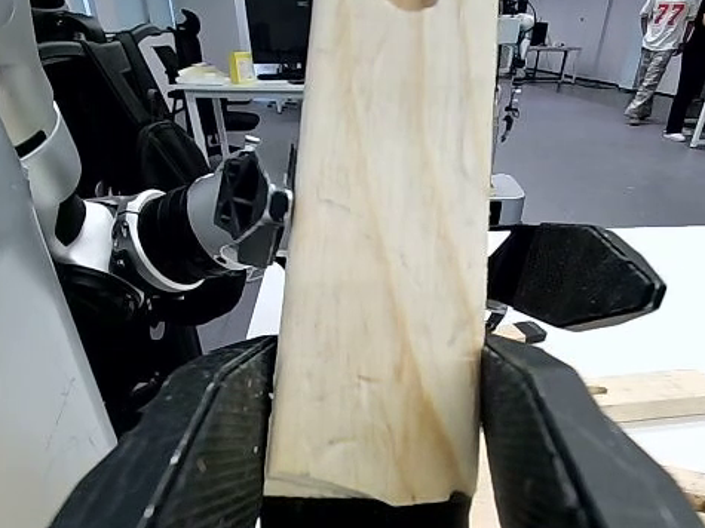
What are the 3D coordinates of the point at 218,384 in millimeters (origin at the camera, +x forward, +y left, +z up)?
(70, 21, -19)

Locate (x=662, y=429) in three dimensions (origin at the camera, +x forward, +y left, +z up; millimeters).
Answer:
(341, -253, -134)

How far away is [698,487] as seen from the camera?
26.4 cm

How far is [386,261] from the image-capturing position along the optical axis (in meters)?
0.088

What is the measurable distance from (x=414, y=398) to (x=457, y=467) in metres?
0.015

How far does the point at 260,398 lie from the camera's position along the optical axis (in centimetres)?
8.2

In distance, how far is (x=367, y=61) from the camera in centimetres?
9.5

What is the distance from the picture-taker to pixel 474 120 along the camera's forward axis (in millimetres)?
95

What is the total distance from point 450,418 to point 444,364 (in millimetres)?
10

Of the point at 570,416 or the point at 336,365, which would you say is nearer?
the point at 570,416

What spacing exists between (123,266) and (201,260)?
6.6cm

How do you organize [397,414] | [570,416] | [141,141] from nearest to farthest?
[570,416] < [397,414] < [141,141]

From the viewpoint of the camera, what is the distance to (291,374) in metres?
0.084

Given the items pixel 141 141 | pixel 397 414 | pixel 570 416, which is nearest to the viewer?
pixel 570 416

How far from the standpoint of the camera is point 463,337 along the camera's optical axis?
8.5 cm

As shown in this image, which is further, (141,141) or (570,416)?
(141,141)

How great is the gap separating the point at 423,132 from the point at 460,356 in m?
0.045

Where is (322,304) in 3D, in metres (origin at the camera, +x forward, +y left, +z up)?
(0.087, 0.006, -0.008)

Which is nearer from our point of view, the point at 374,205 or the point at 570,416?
the point at 570,416

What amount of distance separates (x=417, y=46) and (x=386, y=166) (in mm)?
25

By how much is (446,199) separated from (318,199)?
2.5cm

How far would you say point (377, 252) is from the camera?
88mm

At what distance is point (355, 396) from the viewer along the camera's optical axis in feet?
0.270
